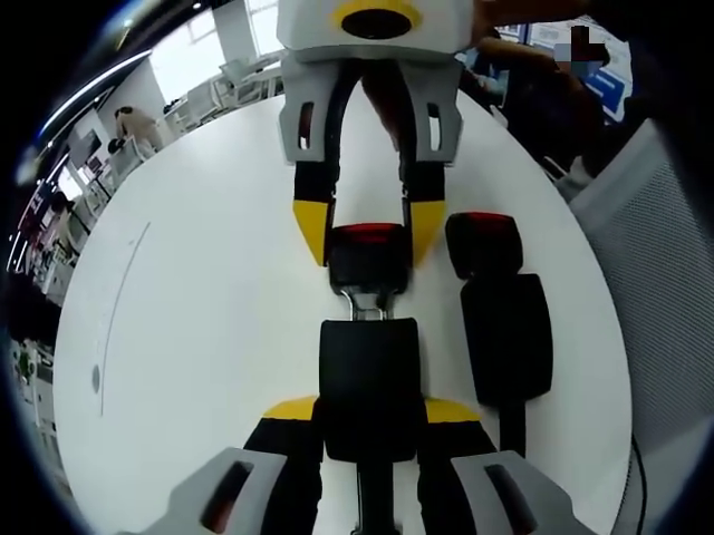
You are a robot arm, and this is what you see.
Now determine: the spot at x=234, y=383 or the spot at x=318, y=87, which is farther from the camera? The spot at x=234, y=383
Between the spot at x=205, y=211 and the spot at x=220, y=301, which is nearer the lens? The spot at x=220, y=301
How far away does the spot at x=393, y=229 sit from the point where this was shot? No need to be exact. 15 centimetres
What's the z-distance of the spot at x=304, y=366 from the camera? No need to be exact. 14 centimetres
